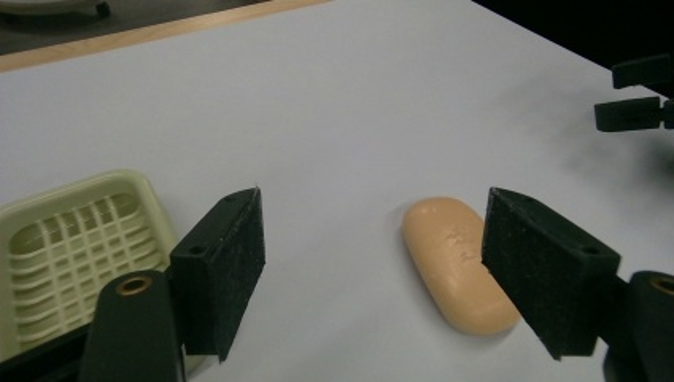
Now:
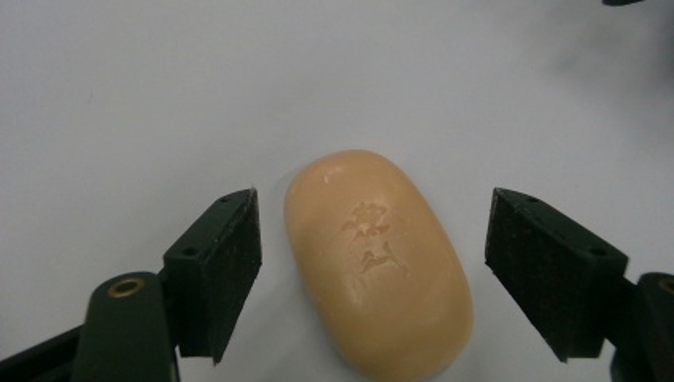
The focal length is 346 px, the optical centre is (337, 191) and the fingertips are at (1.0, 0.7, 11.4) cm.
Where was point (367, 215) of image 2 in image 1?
[461, 232]
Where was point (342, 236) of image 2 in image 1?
[446, 242]
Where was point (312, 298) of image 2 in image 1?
[425, 278]
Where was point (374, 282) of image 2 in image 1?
[469, 268]
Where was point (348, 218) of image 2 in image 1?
[450, 232]
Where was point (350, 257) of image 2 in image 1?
[453, 253]
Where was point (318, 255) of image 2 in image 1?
[432, 251]
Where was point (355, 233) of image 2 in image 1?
[455, 241]
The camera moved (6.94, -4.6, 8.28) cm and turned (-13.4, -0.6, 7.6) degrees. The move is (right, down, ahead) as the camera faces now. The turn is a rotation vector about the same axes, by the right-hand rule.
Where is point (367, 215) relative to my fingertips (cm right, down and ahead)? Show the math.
In image 1: (461, 232)
Lens distortion: small
With the camera's turn undone = (461, 232) rotated by (13.4, 0.6, -7.6) degrees = (465, 134)
Shift in x = 465 - 367 = 98 px
Pixels from centre = 465 - 337 = 128 px
Depth = (focal length × move right - pixels from centre × move ahead) / shift = (346 × 6.94 - 128 × 8.28) / 98 = (2401.24 - 1059.84) / 98 = 1341.4 / 98 = 13.7 cm
Right of the camera = (x - centre x) × depth / focal length = (367 - 337) × 13.7 / 346 = 1.2 cm
Down from the camera = (y - centre y) × depth / focal length = (215 - 191) × 13.7 / 346 = 1.0 cm
Offset = (right, down, depth) - fingertips = (1.2, 1.0, 13.7) - (1.0, 0.7, 11.4) = (0.2, 0.3, 2.3) cm
Is that point where the fingertips would close? no
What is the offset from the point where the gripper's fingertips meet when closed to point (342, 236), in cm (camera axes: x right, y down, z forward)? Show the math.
In image 1: (446, 242)
Lens distortion: small
With the camera's turn undone = (446, 242) rotated by (13.4, 0.6, -7.6) degrees = (450, 146)
Shift in x = 450 - 342 = 108 px
Pixels from centre = 450 - 337 = 113 px
Depth = (focal length × move right - pixels from centre × move ahead) / shift = (346 × 6.94 - 113 × 8.28) / 108 = (2401.24 - 935.64) / 108 = 1465.6 / 108 = 13.6 cm
Right of the camera = (x - centre x) × depth / focal length = (342 - 337) × 13.6 / 346 = 0.2 cm
Down from the camera = (y - centre y) × depth / focal length = (236 - 191) × 13.6 / 346 = 1.8 cm
Offset = (right, down, depth) - fingertips = (0.2, 1.8, 13.6) - (1.0, 0.7, 11.4) = (-0.8, 1.1, 2.2) cm
Is that point where the fingertips would close? no
